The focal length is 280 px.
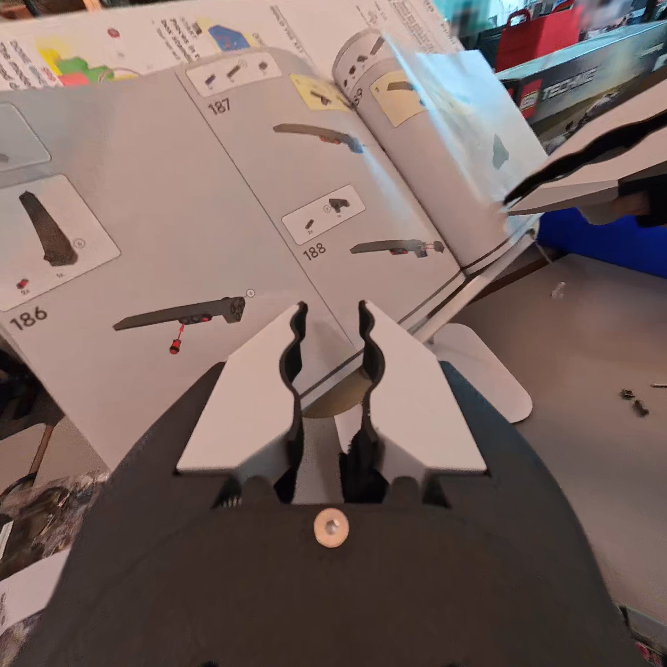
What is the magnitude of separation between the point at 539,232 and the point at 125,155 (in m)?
0.626

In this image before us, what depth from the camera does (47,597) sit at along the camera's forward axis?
233 millimetres

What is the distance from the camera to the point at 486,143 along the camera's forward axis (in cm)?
26.3

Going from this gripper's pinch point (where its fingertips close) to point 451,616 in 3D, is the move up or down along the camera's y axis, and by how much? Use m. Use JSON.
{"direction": "down", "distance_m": 0.056}

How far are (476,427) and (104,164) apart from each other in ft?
0.633

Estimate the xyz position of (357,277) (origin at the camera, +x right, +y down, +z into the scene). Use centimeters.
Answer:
(1.5, -3.4, 17.1)

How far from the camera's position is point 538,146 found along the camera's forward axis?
0.314 meters

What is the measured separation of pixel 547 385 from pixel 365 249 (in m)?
0.306

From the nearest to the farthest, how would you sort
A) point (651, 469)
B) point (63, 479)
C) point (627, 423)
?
point (651, 469)
point (627, 423)
point (63, 479)

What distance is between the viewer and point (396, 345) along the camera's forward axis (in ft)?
0.332

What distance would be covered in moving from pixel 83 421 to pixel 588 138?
0.347 meters

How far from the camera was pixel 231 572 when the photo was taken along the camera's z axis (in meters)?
0.044

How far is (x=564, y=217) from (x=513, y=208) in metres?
0.363

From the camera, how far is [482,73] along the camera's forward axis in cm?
31.1

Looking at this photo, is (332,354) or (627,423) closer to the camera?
(332,354)

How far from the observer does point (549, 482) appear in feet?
0.196

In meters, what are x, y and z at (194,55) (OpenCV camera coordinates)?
(-0.098, -0.197, 0.198)

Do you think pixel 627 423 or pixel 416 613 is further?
pixel 627 423

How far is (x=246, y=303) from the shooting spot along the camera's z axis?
0.150 m

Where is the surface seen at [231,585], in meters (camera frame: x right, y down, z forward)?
(-0.016, 0.038, 0.043)

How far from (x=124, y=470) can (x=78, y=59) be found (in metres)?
0.251

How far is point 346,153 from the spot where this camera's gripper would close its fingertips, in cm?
10.8

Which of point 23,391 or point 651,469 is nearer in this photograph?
point 651,469

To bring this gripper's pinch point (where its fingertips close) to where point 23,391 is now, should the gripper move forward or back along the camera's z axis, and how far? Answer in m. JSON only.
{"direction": "forward", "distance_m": 1.523}

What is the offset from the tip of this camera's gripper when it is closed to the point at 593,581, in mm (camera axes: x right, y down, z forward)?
(43, 56, -105)

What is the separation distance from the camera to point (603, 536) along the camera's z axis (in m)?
0.232

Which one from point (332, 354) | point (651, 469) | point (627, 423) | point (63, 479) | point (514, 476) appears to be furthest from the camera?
point (63, 479)
